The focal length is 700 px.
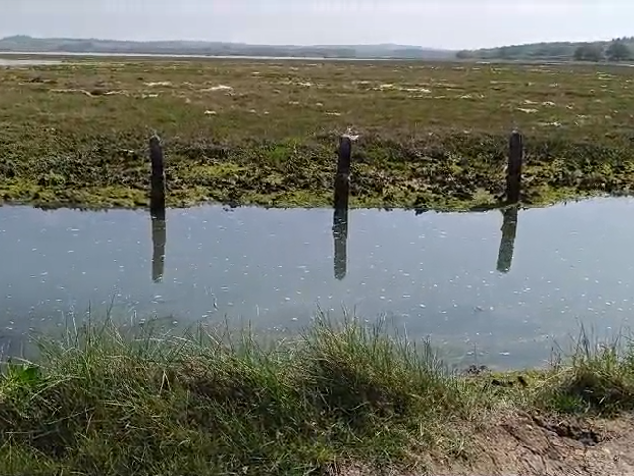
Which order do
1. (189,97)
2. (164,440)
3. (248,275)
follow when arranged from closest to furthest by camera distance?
(164,440) < (248,275) < (189,97)

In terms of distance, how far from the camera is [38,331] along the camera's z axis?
9.44m

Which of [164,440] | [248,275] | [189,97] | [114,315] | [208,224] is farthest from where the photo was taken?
[189,97]

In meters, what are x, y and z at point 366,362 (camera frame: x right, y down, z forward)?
(0.40, 1.02, 5.76)

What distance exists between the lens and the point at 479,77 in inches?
2702

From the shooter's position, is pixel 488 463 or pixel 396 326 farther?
pixel 396 326

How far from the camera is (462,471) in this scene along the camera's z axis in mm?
5054

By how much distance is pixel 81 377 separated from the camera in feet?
17.3

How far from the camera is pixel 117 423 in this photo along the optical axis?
16.7 ft

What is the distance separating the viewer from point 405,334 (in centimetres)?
922

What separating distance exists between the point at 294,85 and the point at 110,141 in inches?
1198

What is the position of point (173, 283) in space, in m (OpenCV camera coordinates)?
(-2.42, 0.77, 11.72)

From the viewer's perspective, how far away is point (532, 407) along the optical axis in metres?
6.16

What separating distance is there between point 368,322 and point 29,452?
6.05 metres

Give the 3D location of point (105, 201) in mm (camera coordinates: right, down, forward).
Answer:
(-5144, -897, 16854)

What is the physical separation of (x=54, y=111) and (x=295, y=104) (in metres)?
12.3

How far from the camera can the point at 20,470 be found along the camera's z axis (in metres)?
4.66

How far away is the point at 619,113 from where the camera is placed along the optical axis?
1370 inches

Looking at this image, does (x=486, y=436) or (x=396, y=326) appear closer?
(x=486, y=436)

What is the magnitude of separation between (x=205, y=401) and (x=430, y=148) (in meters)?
19.0

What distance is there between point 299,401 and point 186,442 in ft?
3.15

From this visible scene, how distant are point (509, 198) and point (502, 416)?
1271 cm

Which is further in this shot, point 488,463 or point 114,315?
point 114,315
